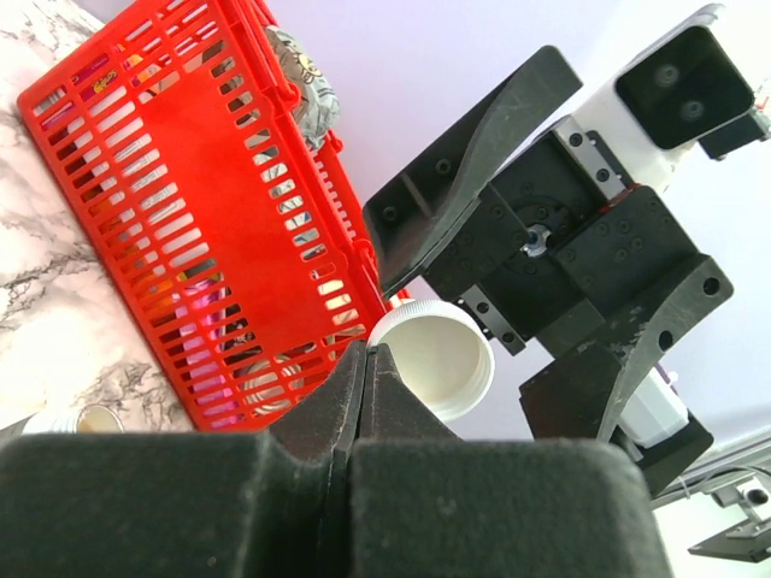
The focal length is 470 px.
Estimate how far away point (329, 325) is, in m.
0.433
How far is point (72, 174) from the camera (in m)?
0.430
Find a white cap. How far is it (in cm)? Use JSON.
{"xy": [440, 349], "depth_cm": 15.2}
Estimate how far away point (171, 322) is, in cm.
45.2
